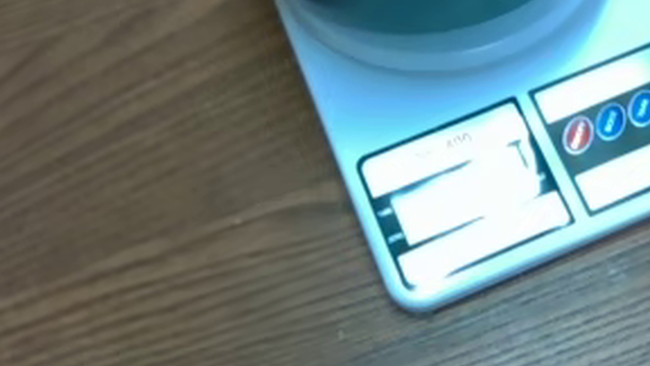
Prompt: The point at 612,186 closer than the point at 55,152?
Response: Yes

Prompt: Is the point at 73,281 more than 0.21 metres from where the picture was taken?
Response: Yes

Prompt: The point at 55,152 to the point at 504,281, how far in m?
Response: Around 0.203 metres.

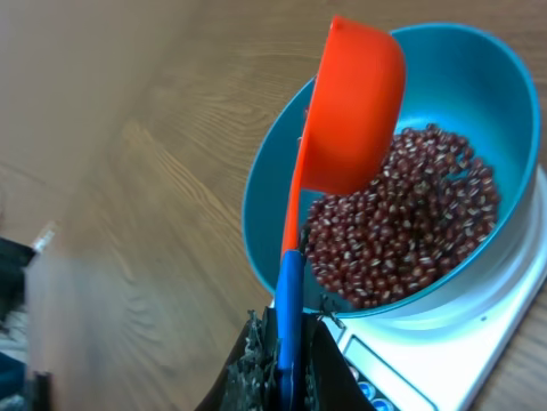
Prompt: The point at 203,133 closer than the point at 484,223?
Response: No

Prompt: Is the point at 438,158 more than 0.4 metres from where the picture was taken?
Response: No

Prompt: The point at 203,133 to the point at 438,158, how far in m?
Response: Around 0.416 metres.

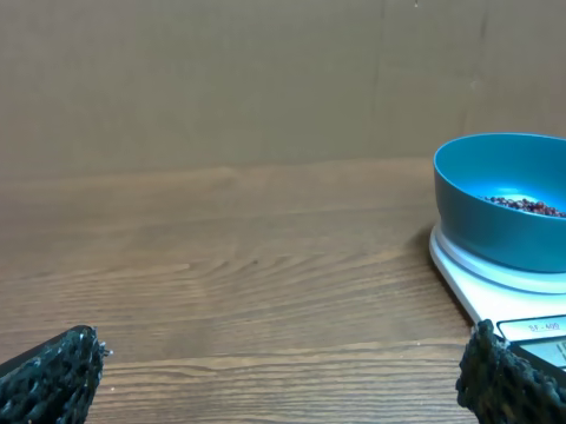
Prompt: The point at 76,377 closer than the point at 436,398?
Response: Yes

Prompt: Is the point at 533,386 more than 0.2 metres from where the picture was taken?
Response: No

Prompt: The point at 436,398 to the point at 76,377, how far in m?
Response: Around 0.248 metres.

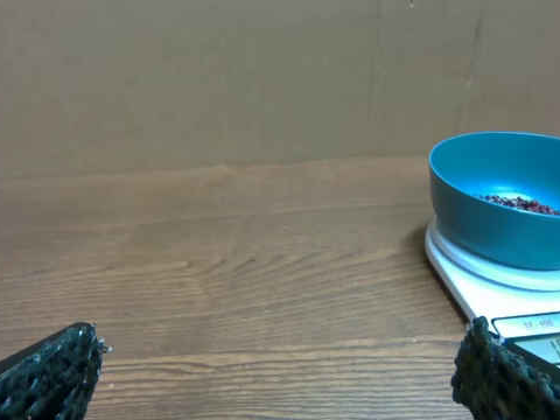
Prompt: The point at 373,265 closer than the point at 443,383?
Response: No

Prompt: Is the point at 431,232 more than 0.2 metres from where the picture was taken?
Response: Yes

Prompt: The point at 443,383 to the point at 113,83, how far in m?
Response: Around 0.547 metres.

